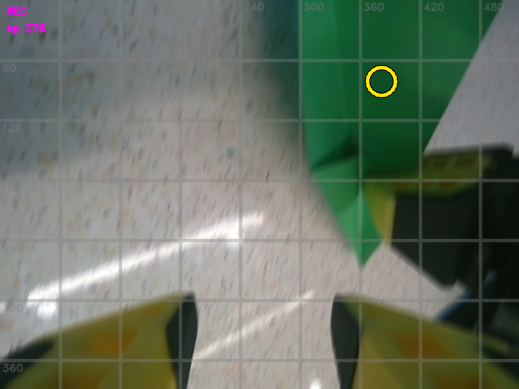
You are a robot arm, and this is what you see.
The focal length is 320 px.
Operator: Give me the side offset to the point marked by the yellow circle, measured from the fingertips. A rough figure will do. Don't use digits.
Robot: fifty-seven millimetres right
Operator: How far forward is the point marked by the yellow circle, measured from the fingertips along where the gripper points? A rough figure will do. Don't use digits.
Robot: ninety-five millimetres
